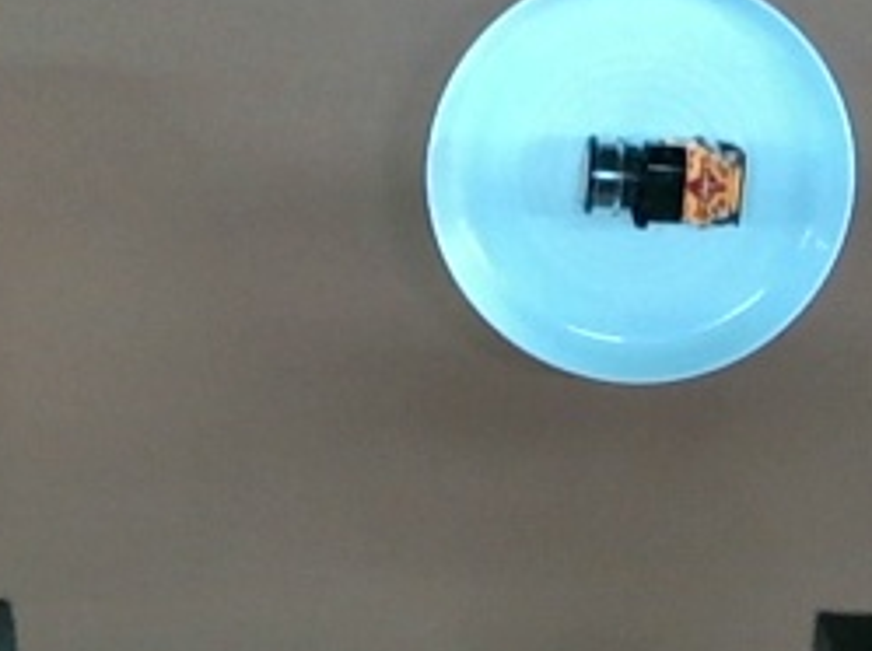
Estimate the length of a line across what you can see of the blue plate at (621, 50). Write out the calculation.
True size ~ 18.3 cm
Opposite edges: (428, 175), (852, 175)
Size in pixels = 852 - 428 = 424 px
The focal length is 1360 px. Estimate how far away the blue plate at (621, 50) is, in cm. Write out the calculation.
Distance = focal length * true size / size in pixels = 1360 * 18.3 / 424 = 58.7 cm
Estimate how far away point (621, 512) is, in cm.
63.0
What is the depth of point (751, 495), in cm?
62.6
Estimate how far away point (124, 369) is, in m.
0.627
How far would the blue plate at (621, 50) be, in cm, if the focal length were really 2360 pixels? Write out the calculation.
Distance = focal length * true size / size in pixels = 2360 * 18.3 / 424 = 101.9 cm
